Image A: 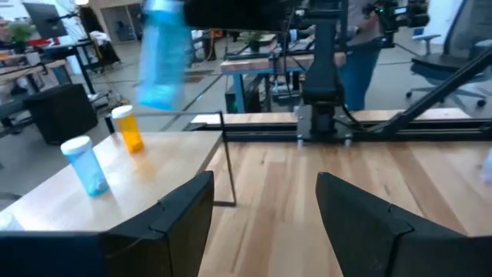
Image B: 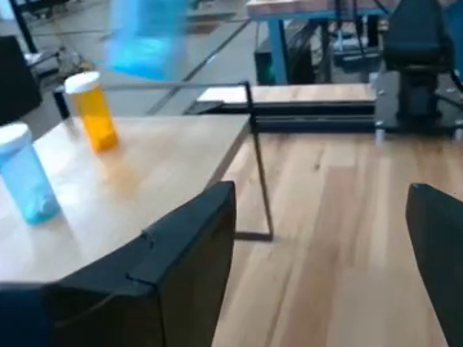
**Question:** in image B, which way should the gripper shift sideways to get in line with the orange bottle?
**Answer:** left

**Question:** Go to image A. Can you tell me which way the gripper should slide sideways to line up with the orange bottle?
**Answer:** left

